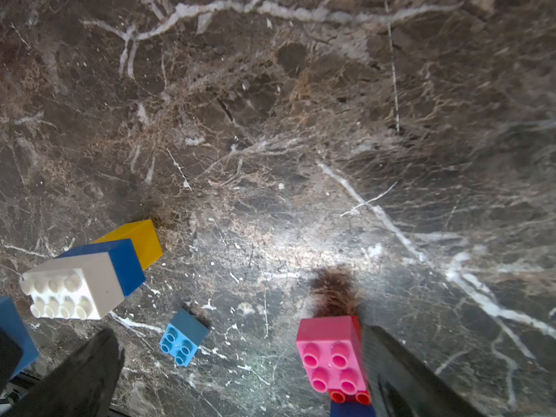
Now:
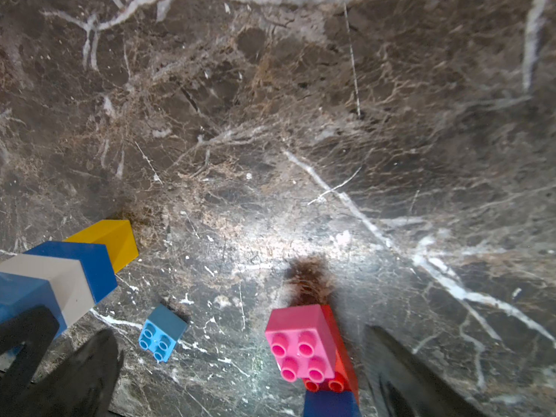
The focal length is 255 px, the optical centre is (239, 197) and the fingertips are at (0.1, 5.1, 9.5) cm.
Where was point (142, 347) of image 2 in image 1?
[162, 351]
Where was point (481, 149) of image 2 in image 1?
[523, 169]
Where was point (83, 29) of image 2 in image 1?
[121, 39]
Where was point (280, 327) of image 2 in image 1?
[312, 337]
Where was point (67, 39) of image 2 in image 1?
[105, 47]
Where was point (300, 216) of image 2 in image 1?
[331, 228]
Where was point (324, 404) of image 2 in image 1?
[347, 416]
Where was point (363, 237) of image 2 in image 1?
[395, 251]
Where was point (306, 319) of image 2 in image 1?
[338, 330]
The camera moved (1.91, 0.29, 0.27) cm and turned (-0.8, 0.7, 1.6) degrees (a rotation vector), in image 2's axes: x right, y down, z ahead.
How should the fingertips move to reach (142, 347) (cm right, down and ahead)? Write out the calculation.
Match in image 1: (162, 351)
Lens distortion: small
With the camera's turn undone = (162, 351) rotated by (0.8, -0.7, -1.6) degrees = (164, 349)
Parallax in x = 164 - 142 = 22 px
Pixels from centre = 164 - 239 = -75 px
Depth = (focal length × move right - pixels from centre × move ahead) / parallax = (255 × 1.91 - (-75) × 0.27) / 22 = (487.05 - (-20.25)) / 22 = 507.3 / 22 = 23.1 cm
Right of the camera ≈ -8.9 cm
Down from the camera ≈ 12.8 cm
Offset = (right, down, depth) - fingertips = (-8.9, 12.8, 23.1) - (0.1, 5.1, 9.5) = (-9.0, 7.7, 13.6) cm
Would closing now pinch that exact spot? no
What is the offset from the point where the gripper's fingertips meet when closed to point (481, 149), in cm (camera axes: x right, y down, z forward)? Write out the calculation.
Match in image 1: (523, 169)
Lens distortion: small
With the camera's turn undone = (523, 169) rotated by (0.8, -0.7, -1.6) degrees = (516, 158)
Parallax in x = 516 - 481 = 35 px
Pixels from centre = 516 - 239 = 277 px
Depth = (focal length × move right - pixels from centre × move ahead) / parallax = (255 × 1.91 - 277 × 0.27) / 35 = (487.05 - 74.79) / 35 = 412.26 / 35 = 11.8 cm
Right of the camera ≈ 11.2 cm
Down from the camera ≈ -2.0 cm
Offset = (right, down, depth) - fingertips = (11.2, -2.0, 11.8) - (0.1, 5.1, 9.5) = (11.1, -7.1, 2.3) cm
Would closing now pinch that exact spot? no
